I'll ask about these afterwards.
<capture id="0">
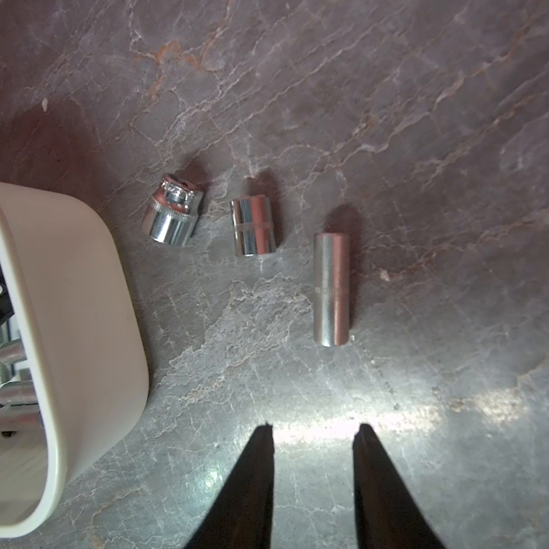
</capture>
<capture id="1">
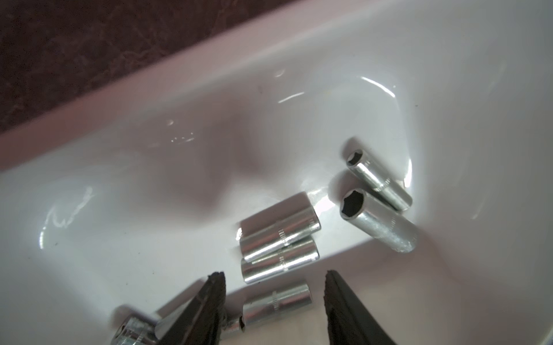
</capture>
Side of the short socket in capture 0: left.
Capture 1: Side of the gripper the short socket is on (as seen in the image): right
